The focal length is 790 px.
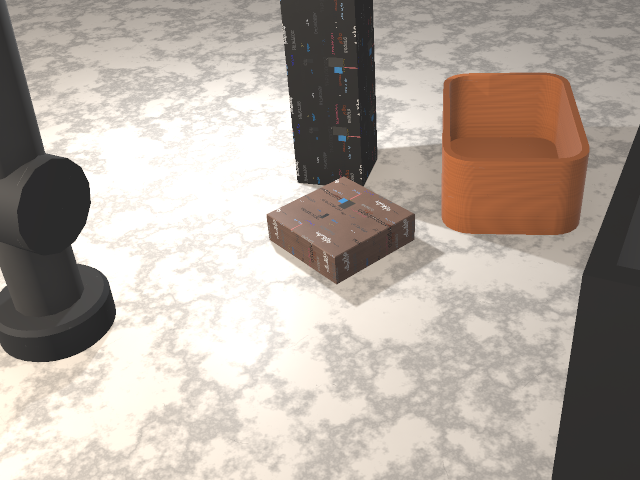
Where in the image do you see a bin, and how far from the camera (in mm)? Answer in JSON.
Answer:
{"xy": [512, 131], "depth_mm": 922}

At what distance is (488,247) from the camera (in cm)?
75.5

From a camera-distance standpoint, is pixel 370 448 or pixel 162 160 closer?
pixel 370 448

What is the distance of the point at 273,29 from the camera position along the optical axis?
50.77 inches

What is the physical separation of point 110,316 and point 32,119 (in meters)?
0.187

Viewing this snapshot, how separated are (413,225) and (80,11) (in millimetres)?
942

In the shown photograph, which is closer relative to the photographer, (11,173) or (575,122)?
(11,173)

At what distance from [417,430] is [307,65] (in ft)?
1.282

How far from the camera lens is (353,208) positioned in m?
0.770

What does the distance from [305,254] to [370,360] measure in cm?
14.5

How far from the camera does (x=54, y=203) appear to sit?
1.990 feet

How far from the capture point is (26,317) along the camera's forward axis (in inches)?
25.94

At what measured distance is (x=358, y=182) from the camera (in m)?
0.854

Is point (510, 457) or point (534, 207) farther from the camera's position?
point (534, 207)

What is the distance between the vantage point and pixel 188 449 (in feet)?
1.889

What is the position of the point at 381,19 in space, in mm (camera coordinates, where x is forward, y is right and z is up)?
(1294, 101, 360)

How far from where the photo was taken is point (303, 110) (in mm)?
824

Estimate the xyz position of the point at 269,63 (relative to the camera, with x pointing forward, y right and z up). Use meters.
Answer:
(1.171, -0.075, 0.261)
